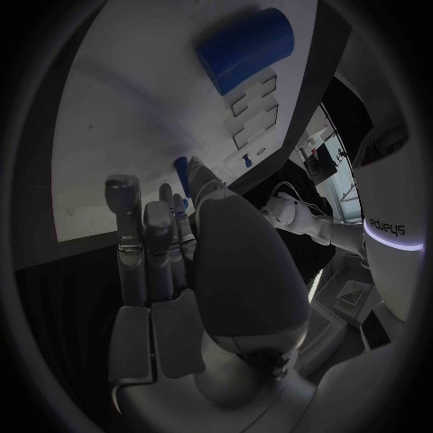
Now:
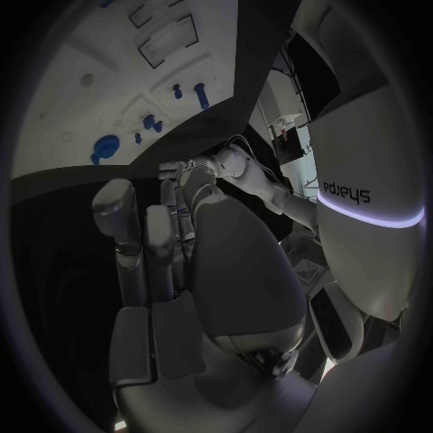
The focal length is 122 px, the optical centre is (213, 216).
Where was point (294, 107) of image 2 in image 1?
[320, 124]
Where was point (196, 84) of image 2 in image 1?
[259, 149]
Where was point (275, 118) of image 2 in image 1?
[304, 140]
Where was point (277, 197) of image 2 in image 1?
[323, 229]
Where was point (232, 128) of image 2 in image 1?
[274, 168]
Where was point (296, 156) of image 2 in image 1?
[329, 173]
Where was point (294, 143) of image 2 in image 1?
[325, 159]
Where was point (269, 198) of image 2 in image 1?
[316, 233]
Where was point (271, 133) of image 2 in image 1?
[301, 155]
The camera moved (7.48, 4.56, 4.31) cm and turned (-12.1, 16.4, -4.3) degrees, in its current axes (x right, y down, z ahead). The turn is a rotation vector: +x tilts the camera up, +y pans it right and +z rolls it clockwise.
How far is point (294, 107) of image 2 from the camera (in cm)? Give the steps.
Match in image 1: (320, 124)
Lens distortion: too large to triangulate
Estimated depth ≈ 117.7 cm
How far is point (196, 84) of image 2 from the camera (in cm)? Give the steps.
Match in image 1: (259, 149)
Lens distortion: too large to triangulate
Estimated depth ≈ 18.1 cm
